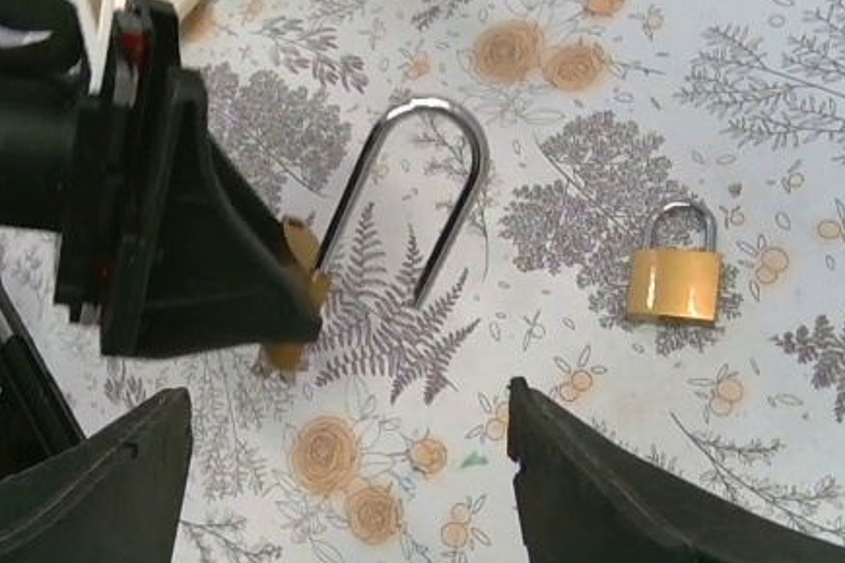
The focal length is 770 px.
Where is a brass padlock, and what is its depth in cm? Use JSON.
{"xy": [673, 288], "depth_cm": 32.6}
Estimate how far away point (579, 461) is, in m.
0.106
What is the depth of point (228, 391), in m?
0.431
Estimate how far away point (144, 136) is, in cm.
23.6
